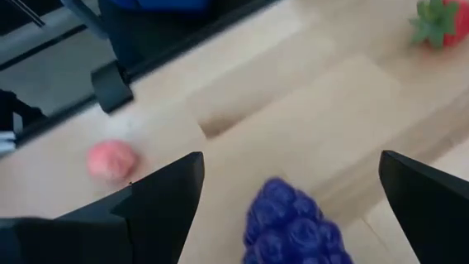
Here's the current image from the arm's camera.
fingertip line-up move for the big strawberry located at <442, 23>: Right by 4 in / up by 2 in
lateral correction for the pink ball: Left by 4 in
forward reach from the fingertips to the big strawberry located at <442, 23>: 3 in
